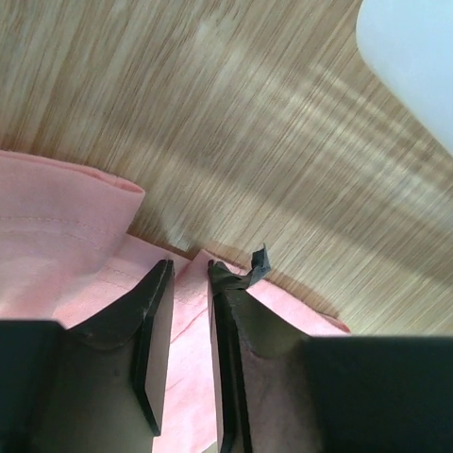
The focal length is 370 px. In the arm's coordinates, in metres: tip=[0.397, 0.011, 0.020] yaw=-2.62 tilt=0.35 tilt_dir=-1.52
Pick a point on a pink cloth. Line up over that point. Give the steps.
Pink cloth: at (5, 235)
Going straight down, the gripper lands at: (187, 261)
Error right in the image ≈ -0.065 m
Error up in the image ≈ 0.023 m
Image right, in the arm's axes = (cos(yaw), sin(yaw)) = (cos(-2.62), sin(-2.62)) = (-0.867, -0.498)
Image up, in the arm's axes = (-sin(yaw), cos(yaw)) = (0.498, -0.867)
Move = error right * image right + error up * image up = -0.065 * (-0.867, -0.498) + 0.023 * (0.498, -0.867) = (0.068, 0.012) m
Goal = tip + move = (0.397, 0.011) + (0.068, 0.012) = (0.465, 0.023) m
Length of the move = sqrt(0.068^2 + 0.012^2) = 0.069 m
Lined up to begin with (within 0.02 m)? 0.069 >= 0.02, so no
